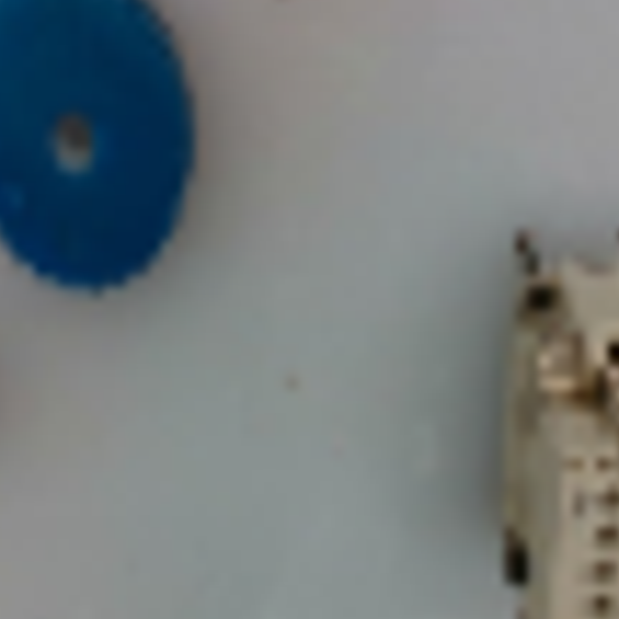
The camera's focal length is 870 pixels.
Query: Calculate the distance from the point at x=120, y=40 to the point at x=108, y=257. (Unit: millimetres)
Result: It's about 85 mm.
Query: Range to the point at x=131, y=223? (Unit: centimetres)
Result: Roughly 33.3 cm from the viewpoint.
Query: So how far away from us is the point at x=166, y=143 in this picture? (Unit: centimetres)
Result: Looks like 32.3 cm.
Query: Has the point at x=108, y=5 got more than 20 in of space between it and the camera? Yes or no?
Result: no
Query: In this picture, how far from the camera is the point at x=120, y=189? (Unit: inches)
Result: The point at x=120, y=189 sits about 12.9 in away.
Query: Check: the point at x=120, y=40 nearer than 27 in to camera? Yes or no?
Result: yes
